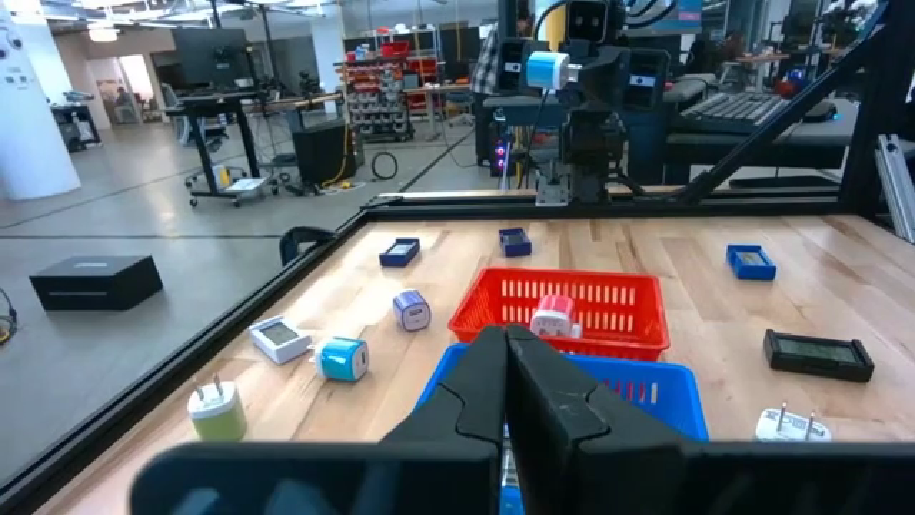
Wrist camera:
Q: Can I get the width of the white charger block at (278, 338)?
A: It measures about 3.7 centimetres.
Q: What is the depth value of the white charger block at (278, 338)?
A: 42.9 centimetres.
